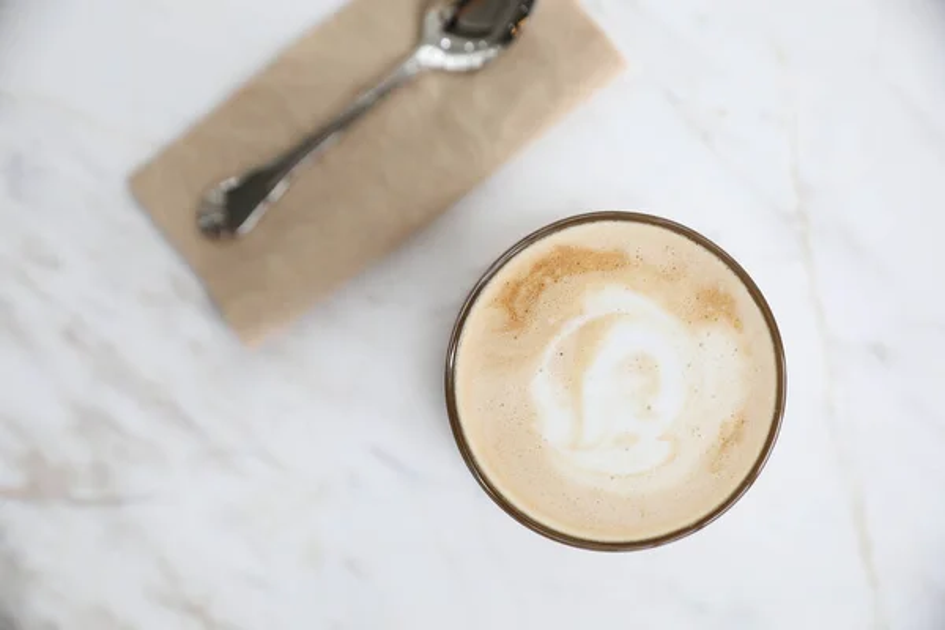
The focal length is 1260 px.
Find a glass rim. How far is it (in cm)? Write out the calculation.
Location: (552, 529)
Endpoints: (454, 438), (778, 331)
Size in pixels = sqrt((778 - 454)**2 + (438 - 331)**2) = 341 px
Actual size ~ 9.7 cm
Depth = focal length * actual size / size in pixels = 1260 * 9.7 / 341 = 35.8 cm
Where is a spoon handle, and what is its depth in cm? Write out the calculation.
Location: (285, 166)
Endpoints: (202, 230), (421, 60)
Size in pixels = sqrt((421 - 202)**2 + (230 - 60)**2) = 277 px
Actual size ~ 8.1 cm
Depth = focal length * actual size / size in pixels = 1260 * 8.1 / 277 = 36.8 cm
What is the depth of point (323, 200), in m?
0.374
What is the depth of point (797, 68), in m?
0.385
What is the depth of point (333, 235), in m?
0.374
